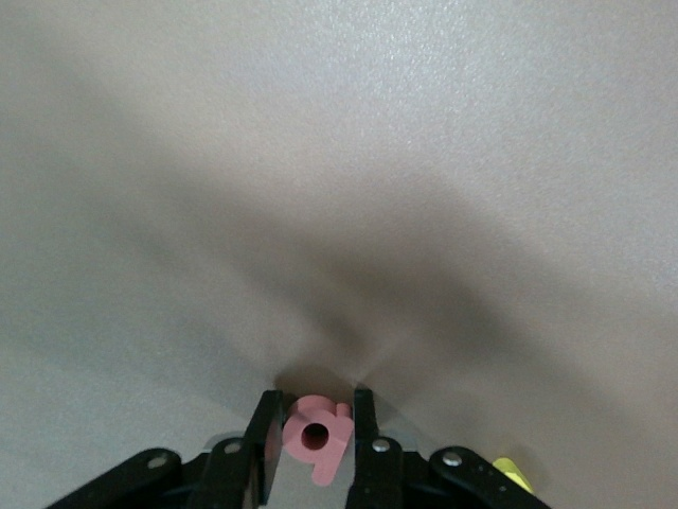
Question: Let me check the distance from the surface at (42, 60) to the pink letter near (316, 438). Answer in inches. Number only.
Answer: 6.3

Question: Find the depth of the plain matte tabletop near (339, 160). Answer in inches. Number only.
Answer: 5.2

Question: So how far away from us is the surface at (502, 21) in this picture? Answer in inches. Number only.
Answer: 4.6

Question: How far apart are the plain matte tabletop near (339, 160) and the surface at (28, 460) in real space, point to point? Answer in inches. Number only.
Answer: 7.3

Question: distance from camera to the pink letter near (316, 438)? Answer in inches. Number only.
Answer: 6.2

